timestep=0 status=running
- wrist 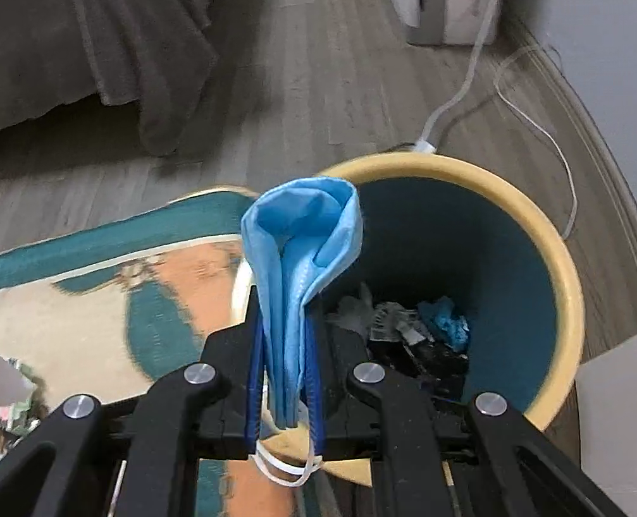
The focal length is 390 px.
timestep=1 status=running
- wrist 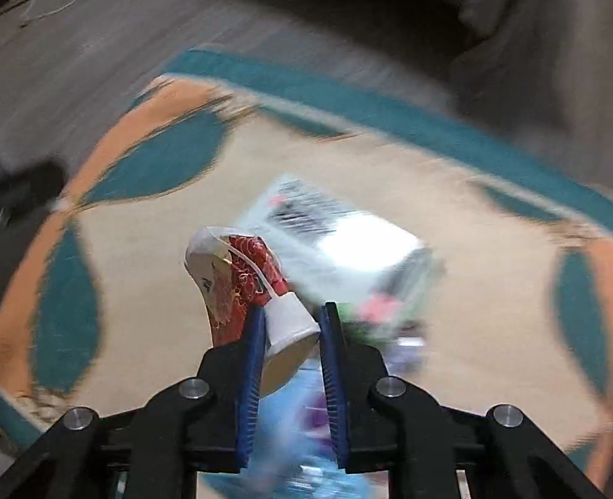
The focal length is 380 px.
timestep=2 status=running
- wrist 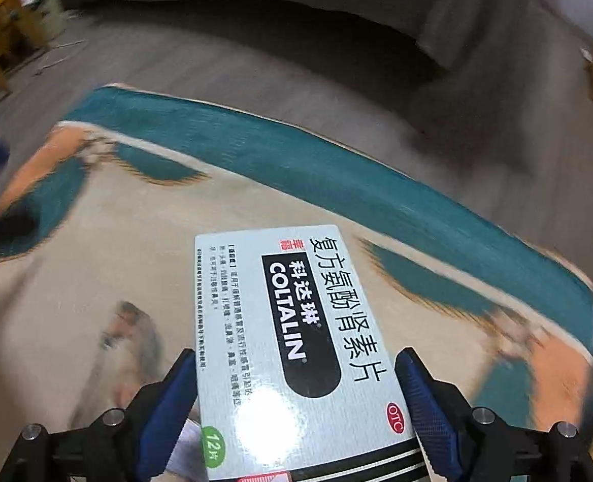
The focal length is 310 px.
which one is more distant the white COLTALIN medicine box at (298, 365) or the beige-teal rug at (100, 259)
beige-teal rug
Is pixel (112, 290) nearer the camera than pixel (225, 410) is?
no
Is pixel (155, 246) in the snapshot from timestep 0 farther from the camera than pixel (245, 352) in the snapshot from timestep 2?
yes
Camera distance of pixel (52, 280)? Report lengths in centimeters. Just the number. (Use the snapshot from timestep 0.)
33.2
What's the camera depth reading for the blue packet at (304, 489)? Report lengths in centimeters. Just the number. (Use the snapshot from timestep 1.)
20.2
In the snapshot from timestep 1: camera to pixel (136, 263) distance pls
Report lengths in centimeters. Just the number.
26.7
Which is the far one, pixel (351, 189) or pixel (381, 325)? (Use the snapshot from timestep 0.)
pixel (381, 325)
